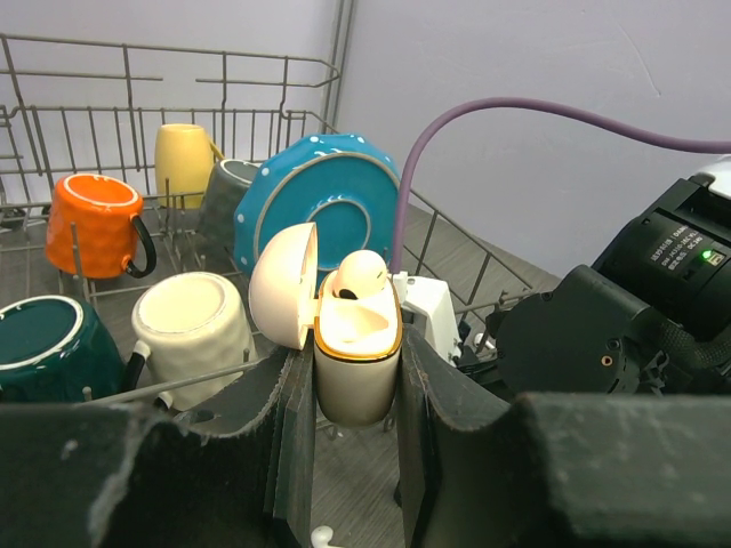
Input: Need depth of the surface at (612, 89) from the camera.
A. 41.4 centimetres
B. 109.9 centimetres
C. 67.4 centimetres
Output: C
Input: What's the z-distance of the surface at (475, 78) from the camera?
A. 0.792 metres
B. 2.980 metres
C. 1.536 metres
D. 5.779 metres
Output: A
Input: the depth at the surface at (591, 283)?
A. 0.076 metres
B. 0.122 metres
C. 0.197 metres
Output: C
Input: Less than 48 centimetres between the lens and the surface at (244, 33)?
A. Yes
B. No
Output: B
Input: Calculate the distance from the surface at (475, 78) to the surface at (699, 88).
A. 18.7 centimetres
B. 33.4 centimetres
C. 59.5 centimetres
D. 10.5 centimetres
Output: B
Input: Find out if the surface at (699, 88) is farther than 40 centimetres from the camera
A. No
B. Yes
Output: B
